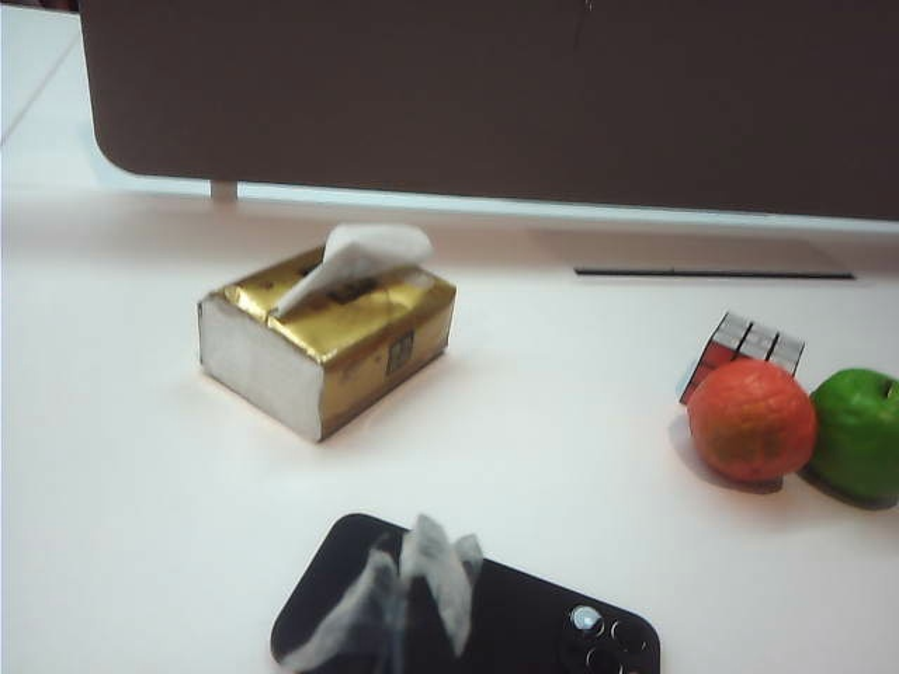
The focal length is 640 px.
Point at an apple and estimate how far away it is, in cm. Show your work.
Pixel: (857, 434)
Endpoints: (849, 368), (849, 503)
Size in pixels = 503 - 368 = 135 px
Physical size ~ 8.7 cm
Depth = focal length * physical size / size in pixels = 640 * 8.7 / 135 = 41.2 cm
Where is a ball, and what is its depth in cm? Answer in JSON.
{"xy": [753, 420], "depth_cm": 37.1}
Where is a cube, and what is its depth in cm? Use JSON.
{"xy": [743, 351], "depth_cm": 43.2}
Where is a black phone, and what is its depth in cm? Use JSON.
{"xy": [520, 624], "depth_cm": 28.4}
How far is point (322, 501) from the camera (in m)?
0.33
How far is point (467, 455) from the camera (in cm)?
38.1
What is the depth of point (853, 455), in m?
0.39
